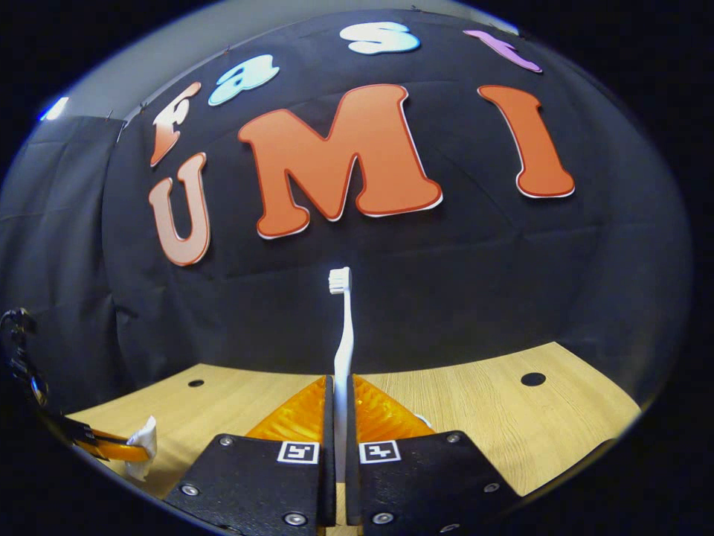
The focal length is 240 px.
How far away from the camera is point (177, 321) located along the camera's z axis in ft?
2.19

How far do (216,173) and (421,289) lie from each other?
1.898ft

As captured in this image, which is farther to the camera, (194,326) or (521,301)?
(194,326)

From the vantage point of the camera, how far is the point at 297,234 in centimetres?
48.5

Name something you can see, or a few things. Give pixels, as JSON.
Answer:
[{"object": "toothpaste", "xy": [148, 432]}, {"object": "toothbrush", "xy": [344, 335]}]

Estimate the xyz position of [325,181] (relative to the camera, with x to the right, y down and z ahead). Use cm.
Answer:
(-5.9, -19.4, 43.6)

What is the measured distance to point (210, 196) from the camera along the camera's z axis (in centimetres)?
50.1

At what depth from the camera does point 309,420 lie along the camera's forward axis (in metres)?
0.08

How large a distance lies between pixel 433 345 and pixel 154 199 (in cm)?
97.6

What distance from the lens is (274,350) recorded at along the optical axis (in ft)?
1.96

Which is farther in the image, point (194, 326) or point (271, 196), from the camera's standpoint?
point (194, 326)

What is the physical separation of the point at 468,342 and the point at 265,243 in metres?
0.53

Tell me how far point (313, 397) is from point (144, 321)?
1009mm

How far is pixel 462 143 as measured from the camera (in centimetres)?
36.5

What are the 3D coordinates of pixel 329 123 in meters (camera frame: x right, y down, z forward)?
(-0.046, -0.331, 0.395)

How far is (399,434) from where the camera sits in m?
0.07

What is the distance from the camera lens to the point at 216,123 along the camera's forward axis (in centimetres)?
43.6

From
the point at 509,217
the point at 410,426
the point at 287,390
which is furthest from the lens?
the point at 287,390
